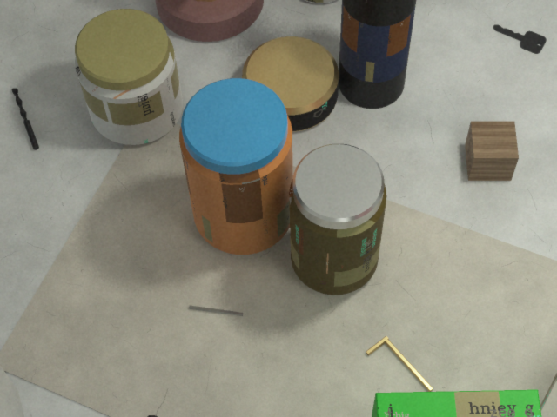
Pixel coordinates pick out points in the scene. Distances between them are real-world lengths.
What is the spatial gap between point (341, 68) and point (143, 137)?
184mm

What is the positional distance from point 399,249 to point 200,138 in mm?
209

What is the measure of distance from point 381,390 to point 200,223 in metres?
0.20

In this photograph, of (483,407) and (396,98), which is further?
(396,98)

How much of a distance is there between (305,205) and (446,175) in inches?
7.97

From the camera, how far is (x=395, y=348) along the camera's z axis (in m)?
0.82

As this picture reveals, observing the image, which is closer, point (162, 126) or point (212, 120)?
point (212, 120)

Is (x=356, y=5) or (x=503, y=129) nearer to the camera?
(x=356, y=5)

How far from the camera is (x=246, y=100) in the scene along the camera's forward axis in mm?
773

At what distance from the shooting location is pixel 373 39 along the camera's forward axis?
0.85 metres

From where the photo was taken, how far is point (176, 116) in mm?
920

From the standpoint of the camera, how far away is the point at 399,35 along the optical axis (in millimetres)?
855

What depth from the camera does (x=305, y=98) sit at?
0.90m

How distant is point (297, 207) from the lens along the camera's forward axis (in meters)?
0.77

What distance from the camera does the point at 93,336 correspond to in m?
0.83

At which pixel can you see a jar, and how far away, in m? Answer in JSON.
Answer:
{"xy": [238, 164], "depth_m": 0.747}

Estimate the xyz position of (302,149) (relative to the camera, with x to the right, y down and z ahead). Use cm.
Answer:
(2.1, -5.1, 91.9)

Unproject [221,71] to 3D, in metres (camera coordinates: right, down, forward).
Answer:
(-0.052, -0.126, 0.963)
